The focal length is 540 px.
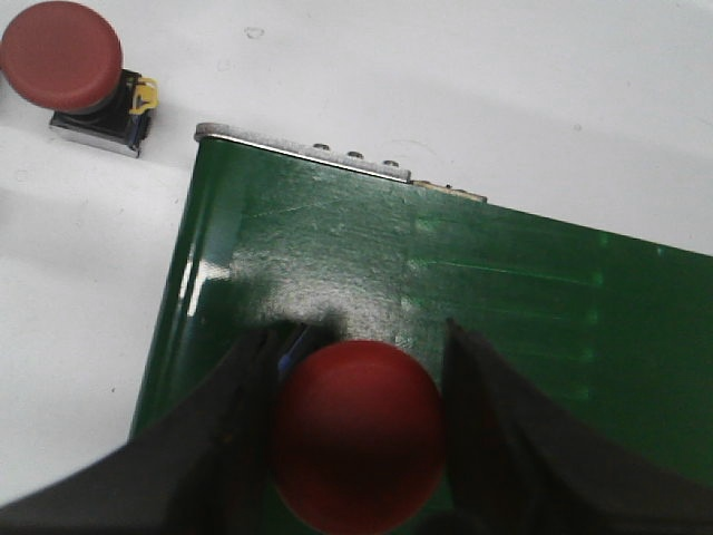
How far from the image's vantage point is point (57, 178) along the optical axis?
0.822 ft

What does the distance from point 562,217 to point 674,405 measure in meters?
0.112

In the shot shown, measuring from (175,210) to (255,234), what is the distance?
81mm

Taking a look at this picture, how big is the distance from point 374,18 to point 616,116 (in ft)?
0.482

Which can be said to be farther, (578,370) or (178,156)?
(178,156)

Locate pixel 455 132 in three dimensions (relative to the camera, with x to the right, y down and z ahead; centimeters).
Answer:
(5.2, -5.9, 29.1)

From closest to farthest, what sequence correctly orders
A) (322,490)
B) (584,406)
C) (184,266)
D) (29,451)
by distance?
(322,490)
(184,266)
(584,406)
(29,451)

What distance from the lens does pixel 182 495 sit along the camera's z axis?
66 mm

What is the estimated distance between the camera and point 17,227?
244 millimetres

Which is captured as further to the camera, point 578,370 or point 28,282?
point 28,282

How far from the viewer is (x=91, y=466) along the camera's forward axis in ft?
0.233

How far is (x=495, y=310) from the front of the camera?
0.210 metres

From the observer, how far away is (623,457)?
75mm

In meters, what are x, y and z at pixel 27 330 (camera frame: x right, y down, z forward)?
(-0.144, 0.038, 0.240)

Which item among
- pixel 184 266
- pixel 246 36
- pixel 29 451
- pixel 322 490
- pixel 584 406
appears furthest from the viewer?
pixel 246 36

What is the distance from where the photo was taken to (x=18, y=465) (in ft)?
0.769

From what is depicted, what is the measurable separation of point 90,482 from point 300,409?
0.053 metres

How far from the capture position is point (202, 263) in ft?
0.630

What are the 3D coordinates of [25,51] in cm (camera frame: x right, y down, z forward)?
(-11.2, -6.4, 18.6)

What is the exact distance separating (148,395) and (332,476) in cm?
9.9

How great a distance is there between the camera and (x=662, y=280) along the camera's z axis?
225mm

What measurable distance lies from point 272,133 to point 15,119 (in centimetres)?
11.5

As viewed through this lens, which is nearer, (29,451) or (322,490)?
(322,490)
